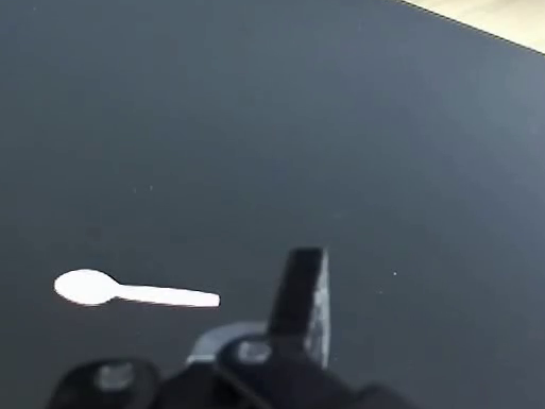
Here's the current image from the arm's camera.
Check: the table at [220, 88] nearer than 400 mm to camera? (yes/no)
No.

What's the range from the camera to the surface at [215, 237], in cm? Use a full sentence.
Measured from the camera, the surface at [215, 237] is 70.1 cm away.

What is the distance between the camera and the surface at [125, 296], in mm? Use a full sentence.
In this image, the depth of the surface at [125, 296] is roughly 735 mm.

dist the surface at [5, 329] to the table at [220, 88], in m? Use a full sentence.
A string stretched from the surface at [5, 329] to the table at [220, 88] would measure 0.310 m.

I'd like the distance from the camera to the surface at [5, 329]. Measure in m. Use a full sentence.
Relative to the camera, the surface at [5, 329] sits at a depth of 0.776 m.

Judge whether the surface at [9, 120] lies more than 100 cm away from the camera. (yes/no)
No.

